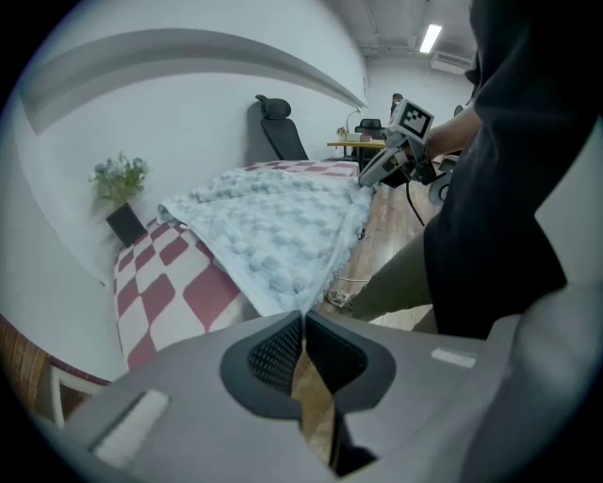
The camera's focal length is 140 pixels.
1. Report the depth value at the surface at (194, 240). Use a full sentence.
The camera is separated from the surface at (194, 240) by 0.256 m.
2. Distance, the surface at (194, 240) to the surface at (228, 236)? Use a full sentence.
distance from the surface at (194, 240) to the surface at (228, 236) is roughly 0.109 m
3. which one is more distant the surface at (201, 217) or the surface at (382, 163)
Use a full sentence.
Looking at the surface at (201, 217) and the surface at (382, 163), the one further back is the surface at (201, 217).
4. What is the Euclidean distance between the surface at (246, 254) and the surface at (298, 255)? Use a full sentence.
As the crow flies, the surface at (246, 254) to the surface at (298, 255) is 0.070 m.
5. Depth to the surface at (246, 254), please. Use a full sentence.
Along the camera's viewing axis, the surface at (246, 254) is 0.181 m out.
